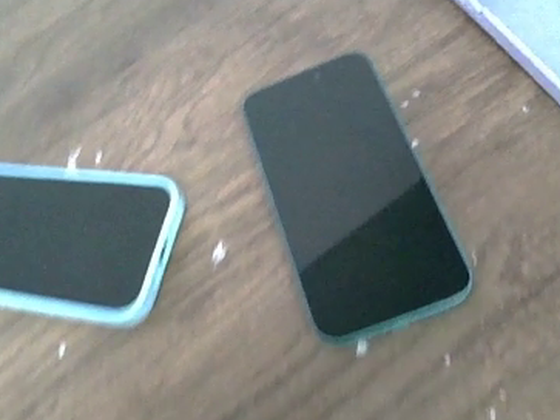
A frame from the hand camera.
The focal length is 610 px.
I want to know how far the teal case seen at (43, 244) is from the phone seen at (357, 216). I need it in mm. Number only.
159
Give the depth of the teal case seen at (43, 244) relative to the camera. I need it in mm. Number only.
308
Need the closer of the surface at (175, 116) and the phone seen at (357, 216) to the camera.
phone seen at (357, 216)
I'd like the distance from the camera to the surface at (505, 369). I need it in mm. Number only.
231
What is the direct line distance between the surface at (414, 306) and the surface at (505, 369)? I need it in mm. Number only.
44
